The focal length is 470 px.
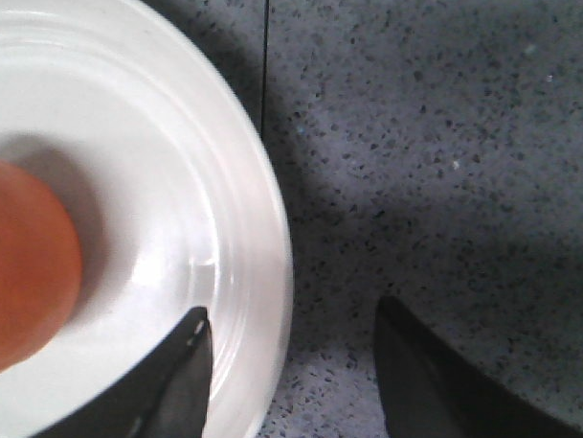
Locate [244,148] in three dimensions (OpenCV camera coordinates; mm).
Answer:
(-15, -22, 148)

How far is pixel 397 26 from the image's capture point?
16.1 centimetres

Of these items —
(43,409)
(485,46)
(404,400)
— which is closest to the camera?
(404,400)

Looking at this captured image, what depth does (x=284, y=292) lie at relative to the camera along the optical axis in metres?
0.148

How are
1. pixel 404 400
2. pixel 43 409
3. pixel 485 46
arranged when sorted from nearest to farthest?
1. pixel 404 400
2. pixel 485 46
3. pixel 43 409

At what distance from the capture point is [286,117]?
168 millimetres

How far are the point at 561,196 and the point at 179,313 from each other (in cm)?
14.0

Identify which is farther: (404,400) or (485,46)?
(485,46)

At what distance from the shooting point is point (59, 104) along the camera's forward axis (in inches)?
6.87

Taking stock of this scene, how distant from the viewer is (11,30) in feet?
0.558

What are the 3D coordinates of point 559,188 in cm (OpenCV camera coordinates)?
(9.0, -1.0, 16.0)

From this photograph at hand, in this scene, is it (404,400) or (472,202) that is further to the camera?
(472,202)

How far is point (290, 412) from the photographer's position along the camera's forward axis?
0.581 feet

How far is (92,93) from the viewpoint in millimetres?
172

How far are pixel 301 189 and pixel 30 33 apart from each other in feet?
0.369

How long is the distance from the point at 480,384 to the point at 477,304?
95mm

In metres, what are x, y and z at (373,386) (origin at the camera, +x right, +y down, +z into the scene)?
(0.030, 0.060, 0.173)

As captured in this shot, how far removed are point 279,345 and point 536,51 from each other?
0.421 feet

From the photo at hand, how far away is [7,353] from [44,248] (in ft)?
0.104

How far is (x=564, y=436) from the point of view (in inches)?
2.42

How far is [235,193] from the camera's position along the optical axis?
0.531 ft

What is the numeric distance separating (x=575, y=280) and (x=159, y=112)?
0.508ft
